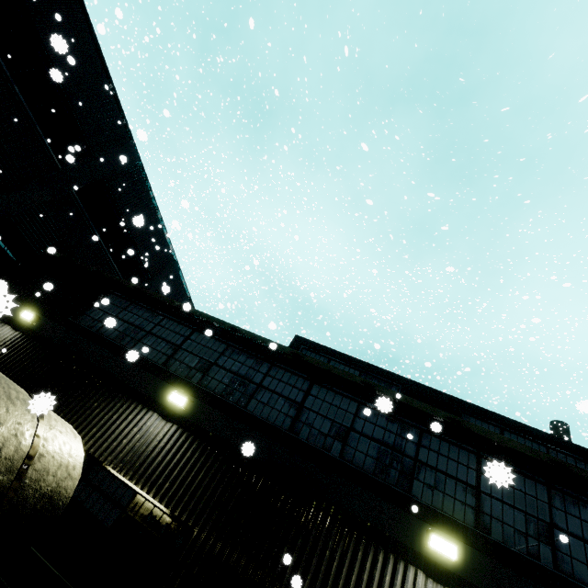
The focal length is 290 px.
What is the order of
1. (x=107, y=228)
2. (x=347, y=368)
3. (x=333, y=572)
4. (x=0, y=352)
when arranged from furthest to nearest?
(x=107, y=228) > (x=347, y=368) > (x=0, y=352) > (x=333, y=572)

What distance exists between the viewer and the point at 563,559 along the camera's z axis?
201 inches

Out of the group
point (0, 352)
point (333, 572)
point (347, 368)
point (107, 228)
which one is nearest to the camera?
point (333, 572)

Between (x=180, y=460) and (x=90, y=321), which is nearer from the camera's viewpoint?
(x=180, y=460)

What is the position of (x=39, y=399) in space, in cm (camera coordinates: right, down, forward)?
(-177, 73, 204)

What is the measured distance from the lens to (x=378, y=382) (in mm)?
10828

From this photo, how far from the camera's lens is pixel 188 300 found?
24531 millimetres

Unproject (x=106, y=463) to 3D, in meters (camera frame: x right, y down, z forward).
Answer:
(-3.93, 3.54, 6.15)

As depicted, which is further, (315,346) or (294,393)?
(315,346)

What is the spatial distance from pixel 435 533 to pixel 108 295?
1085cm

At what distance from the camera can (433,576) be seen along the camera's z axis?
486 centimetres

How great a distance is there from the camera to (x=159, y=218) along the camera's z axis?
1923 cm

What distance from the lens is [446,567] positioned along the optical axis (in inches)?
195

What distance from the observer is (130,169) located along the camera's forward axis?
16.5 metres

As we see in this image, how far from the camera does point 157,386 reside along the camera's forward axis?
7.39 metres

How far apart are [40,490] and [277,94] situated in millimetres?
9215

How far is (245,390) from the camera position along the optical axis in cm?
745

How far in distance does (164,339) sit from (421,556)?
25.1 feet

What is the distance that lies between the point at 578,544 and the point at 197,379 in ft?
27.1

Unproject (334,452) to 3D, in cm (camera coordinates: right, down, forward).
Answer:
(89, 343, 637)

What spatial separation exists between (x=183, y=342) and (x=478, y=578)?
797 centimetres

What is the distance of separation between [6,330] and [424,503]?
468 inches
